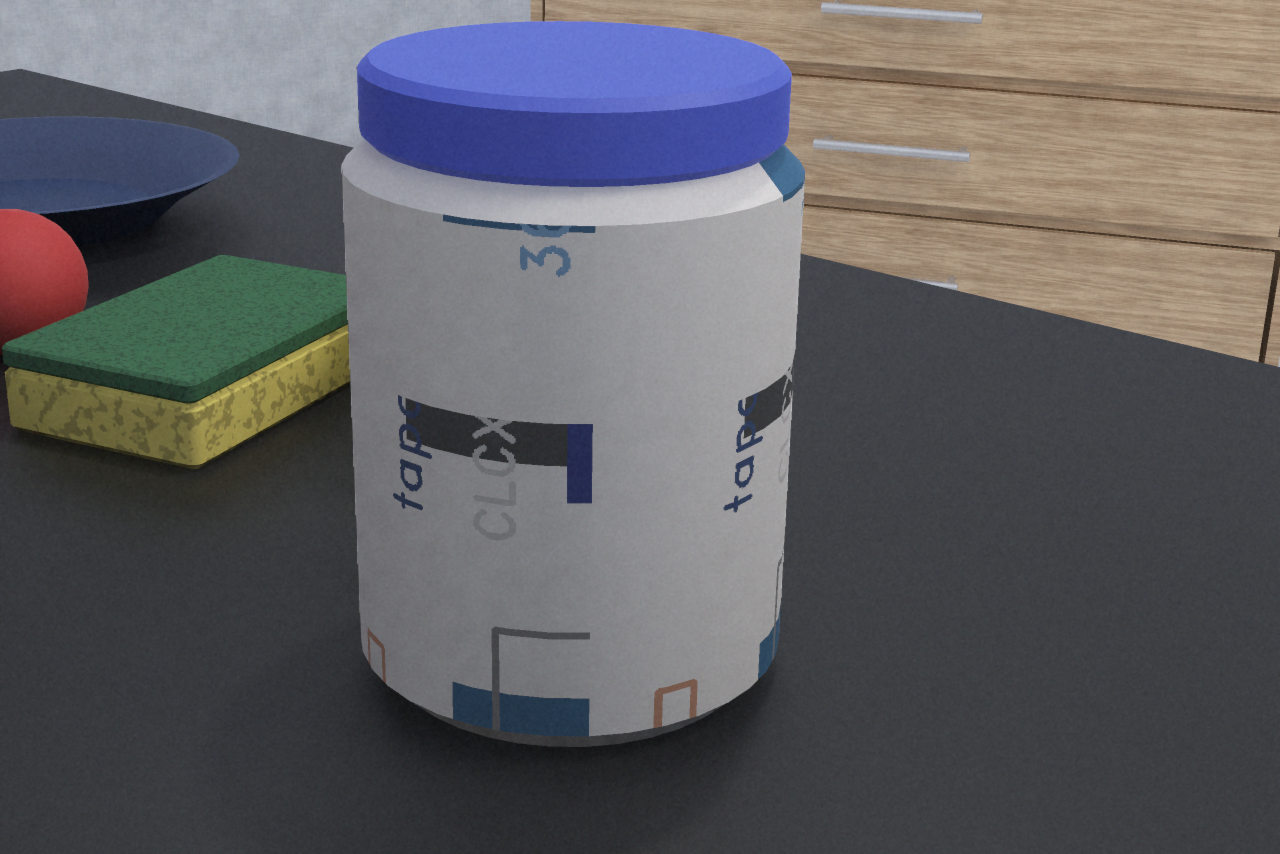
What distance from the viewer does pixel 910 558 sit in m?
0.42

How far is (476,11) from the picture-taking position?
3.98 meters

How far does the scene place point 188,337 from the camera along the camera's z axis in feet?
1.58

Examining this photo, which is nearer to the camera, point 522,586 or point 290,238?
point 522,586

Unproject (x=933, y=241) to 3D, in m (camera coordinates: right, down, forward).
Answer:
(0.312, -0.197, 1.927)

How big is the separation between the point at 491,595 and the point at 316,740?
0.05m

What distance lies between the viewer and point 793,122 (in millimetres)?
1926

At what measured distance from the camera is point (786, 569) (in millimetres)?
415

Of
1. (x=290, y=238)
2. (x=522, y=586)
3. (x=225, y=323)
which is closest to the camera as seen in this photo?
(x=522, y=586)

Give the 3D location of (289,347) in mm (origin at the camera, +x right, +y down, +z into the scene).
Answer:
(-94, -21, 486)

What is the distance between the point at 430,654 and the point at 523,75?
0.11m

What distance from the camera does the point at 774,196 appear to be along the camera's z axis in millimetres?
317

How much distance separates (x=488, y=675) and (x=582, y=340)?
0.224 ft

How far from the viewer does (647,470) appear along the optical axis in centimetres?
31.8

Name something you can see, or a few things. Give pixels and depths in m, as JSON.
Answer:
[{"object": "sponge", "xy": [185, 361], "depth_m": 0.464}]

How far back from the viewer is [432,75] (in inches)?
12.25

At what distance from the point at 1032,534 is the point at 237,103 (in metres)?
3.56

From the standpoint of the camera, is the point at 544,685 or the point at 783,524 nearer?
the point at 544,685
